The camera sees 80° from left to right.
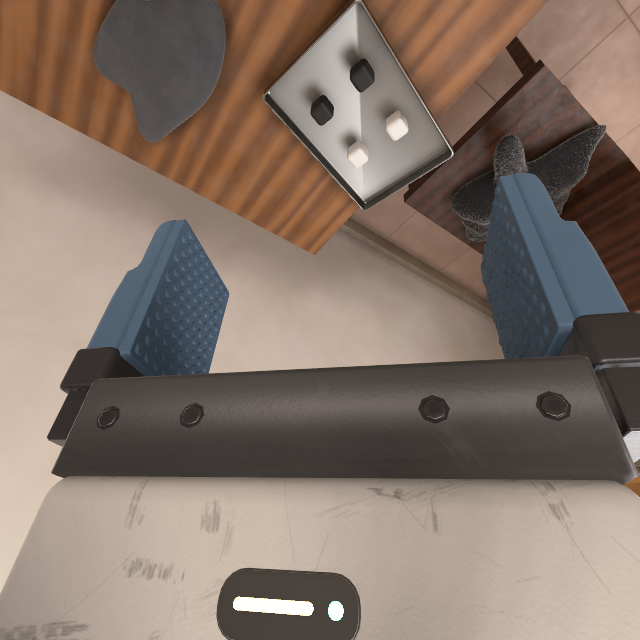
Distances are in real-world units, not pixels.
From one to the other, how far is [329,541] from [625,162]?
4.734 ft

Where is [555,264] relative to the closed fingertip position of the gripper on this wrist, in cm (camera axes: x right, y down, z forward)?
(4.4, 1.4, -4.7)

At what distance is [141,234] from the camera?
1219 millimetres

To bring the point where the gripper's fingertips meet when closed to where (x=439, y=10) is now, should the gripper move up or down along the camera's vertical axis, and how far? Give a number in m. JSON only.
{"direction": "up", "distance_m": 0.457}

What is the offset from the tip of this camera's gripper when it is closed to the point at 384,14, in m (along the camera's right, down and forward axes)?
(0.095, -0.457, 0.466)

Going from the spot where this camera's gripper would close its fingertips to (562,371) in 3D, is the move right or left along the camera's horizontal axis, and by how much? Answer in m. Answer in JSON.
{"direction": "right", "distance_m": 0.033}

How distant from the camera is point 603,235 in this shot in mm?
1066

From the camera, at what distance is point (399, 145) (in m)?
0.759

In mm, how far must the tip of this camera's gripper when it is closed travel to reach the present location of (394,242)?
1976

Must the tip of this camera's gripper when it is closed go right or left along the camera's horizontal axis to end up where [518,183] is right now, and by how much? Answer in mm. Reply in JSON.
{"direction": "right", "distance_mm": 46}

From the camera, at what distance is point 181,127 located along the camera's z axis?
75.9 centimetres

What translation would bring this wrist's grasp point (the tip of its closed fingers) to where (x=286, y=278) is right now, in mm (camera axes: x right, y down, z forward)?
(-140, -139, 1370)

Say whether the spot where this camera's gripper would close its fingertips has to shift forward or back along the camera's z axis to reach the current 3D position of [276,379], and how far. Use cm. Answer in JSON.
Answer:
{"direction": "back", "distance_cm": 5.8}

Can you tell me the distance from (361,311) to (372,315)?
6.3 cm

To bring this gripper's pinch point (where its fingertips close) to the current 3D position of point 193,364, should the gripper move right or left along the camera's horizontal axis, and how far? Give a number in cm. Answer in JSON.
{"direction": "left", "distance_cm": 4.7}

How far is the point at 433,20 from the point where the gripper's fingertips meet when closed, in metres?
0.672

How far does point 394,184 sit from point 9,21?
0.740 metres

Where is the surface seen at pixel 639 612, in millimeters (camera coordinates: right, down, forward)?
(36, 33, 42)

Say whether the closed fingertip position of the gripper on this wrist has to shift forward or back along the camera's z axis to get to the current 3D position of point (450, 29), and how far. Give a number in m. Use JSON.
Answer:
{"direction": "forward", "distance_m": 0.477}

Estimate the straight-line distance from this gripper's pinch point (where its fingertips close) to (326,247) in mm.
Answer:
1648
